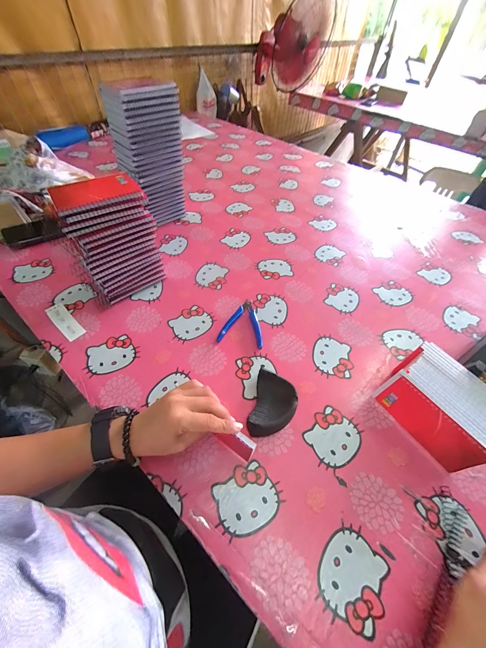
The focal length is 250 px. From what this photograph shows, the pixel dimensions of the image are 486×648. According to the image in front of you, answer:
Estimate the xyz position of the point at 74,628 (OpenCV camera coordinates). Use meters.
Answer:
(-0.112, 0.203, 0.167)

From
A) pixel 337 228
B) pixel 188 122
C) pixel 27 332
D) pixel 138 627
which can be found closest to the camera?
pixel 138 627

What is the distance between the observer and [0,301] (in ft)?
2.463

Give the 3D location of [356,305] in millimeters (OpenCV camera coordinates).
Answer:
(247, -41, 549)

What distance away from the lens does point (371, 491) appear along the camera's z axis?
1.126 ft

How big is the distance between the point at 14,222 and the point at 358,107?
2.084 m

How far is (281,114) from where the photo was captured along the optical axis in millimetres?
1937

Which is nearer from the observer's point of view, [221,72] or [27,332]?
[27,332]

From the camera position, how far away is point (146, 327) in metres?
0.492

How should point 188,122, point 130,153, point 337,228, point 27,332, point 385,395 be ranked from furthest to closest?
point 188,122, point 27,332, point 337,228, point 130,153, point 385,395

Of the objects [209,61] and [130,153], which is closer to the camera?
[130,153]

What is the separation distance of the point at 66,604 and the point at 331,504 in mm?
290

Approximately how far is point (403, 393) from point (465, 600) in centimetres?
21.3

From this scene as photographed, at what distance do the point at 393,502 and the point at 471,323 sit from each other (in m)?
0.420

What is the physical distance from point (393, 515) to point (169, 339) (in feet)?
1.405

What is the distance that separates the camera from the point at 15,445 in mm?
301

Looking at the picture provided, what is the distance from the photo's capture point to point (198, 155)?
3.340 feet

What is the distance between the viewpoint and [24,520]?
195 mm

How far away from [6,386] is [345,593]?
1.671 metres

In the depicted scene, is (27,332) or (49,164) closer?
(49,164)

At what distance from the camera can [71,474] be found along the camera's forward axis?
28.2 centimetres

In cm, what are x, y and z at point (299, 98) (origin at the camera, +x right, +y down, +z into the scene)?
(42.6, -170.2, 190.1)

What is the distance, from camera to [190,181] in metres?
0.862
